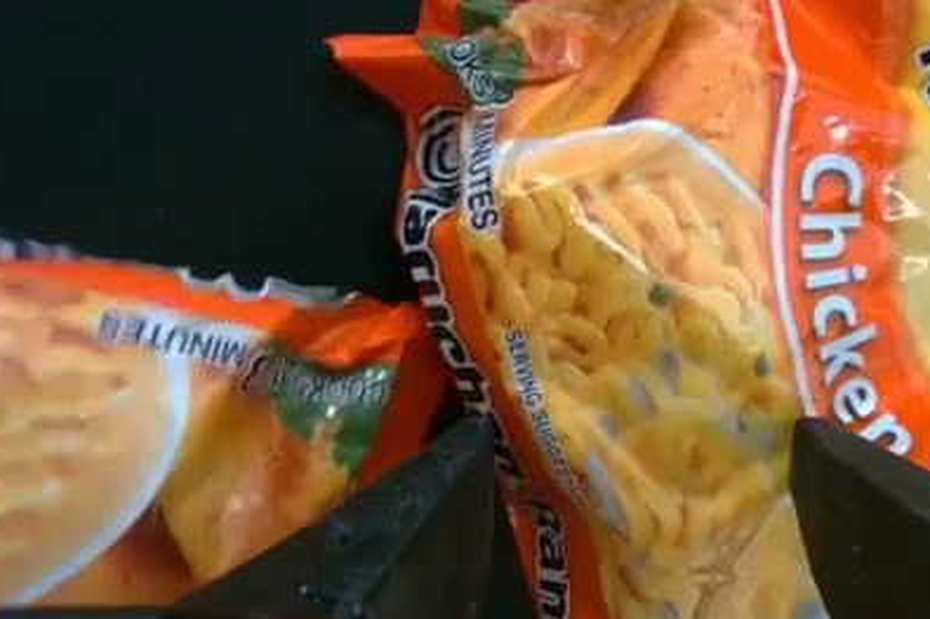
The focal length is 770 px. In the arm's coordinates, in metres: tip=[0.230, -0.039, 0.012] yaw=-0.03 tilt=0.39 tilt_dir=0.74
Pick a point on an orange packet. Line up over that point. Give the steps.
Orange packet: pixel (806, 335)
Spot straight below the gripper: (647, 450)
Gap right in the picture: about 0.019 m
Gap up in the picture: about 0.018 m
Picture right, in the arm's axes = (cos(yaw), sin(yaw)) = (cos(-0.03), sin(-0.03)) = (1.000, -0.030)
Picture up, in the arm's axes = (-sin(yaw), cos(yaw)) = (0.030, 1.000)
Move = gap right * picture right + gap up * picture up = 0.019 * (1.000, -0.030) + 0.018 * (0.030, 1.000) = (0.020, 0.017) m
New position = tip + move = (0.230, -0.039) + (0.020, 0.017) = (0.250, -0.022) m
Distance to move = sqrt(0.020^2 + 0.017^2) = 0.026 m
Lined up already (within 0.02 m)? 0.026 >= 0.02, so no
